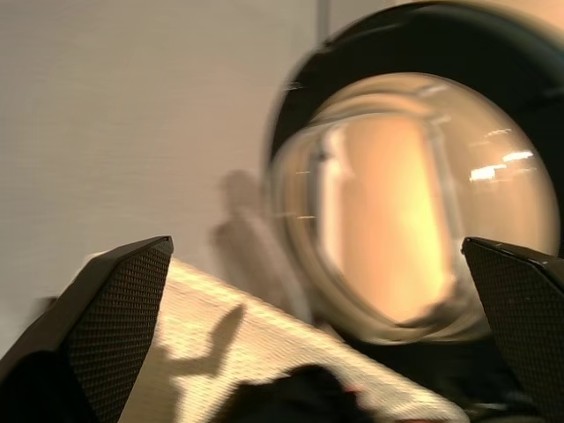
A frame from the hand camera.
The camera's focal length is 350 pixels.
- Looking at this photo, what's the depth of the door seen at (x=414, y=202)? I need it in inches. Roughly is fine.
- Looks like 12 in.
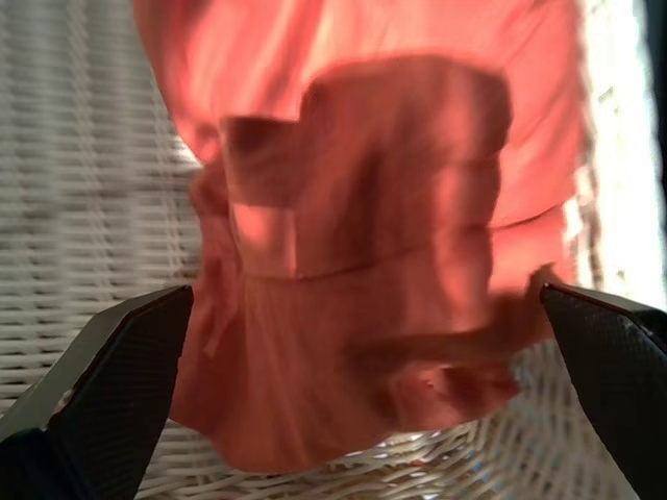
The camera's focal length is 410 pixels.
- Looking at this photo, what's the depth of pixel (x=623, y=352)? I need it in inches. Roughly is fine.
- Looks like 3 in.
